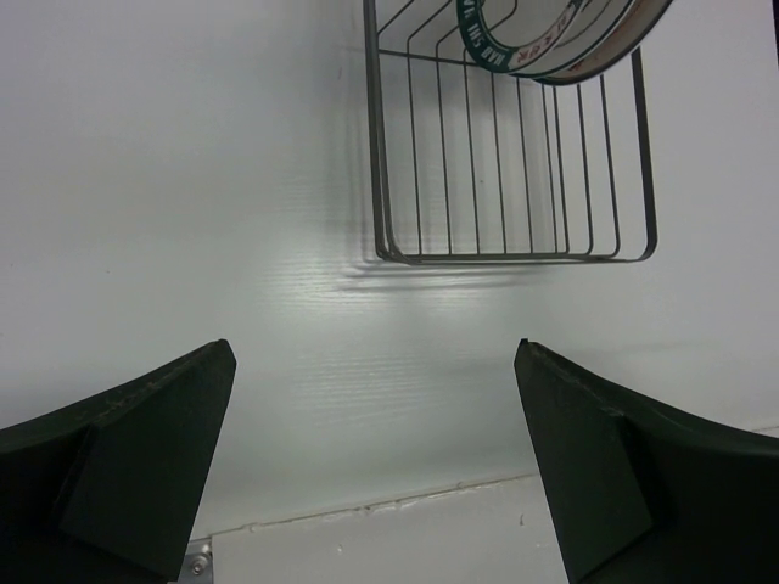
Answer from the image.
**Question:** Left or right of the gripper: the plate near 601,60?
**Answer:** right

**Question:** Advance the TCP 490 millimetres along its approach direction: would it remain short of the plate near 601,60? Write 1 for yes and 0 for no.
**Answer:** 0

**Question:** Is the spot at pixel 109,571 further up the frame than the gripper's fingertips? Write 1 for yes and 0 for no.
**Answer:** 0

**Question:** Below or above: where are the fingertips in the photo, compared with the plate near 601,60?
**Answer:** below

